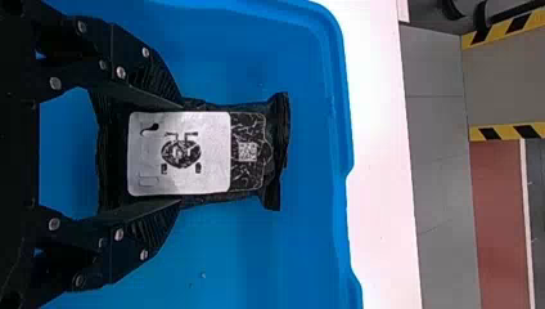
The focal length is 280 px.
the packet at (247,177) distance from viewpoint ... 0.202 meters
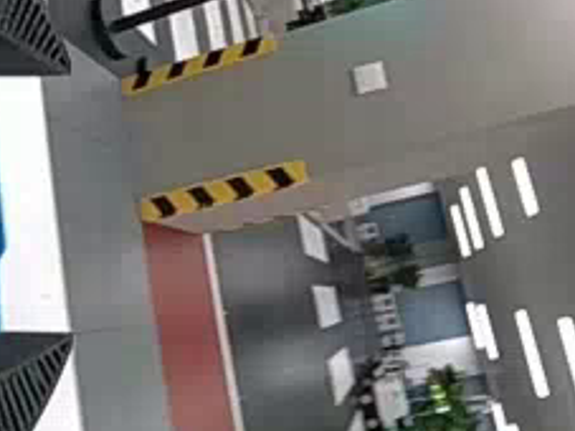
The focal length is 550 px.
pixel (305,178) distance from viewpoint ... 2.418 meters
